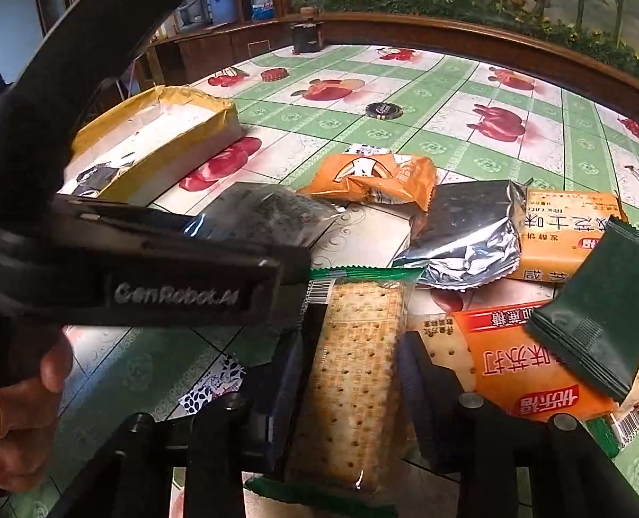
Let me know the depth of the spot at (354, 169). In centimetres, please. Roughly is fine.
Roughly 21 centimetres from the viewpoint.
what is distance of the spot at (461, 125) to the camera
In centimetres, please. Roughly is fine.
Maybe 28 centimetres.
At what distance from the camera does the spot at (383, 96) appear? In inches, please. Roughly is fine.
About 13 inches from the camera.
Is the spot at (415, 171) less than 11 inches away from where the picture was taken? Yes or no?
yes
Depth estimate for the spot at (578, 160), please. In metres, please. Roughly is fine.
About 0.23 metres.
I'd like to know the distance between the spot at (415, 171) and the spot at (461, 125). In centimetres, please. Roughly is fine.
About 14 centimetres apart.
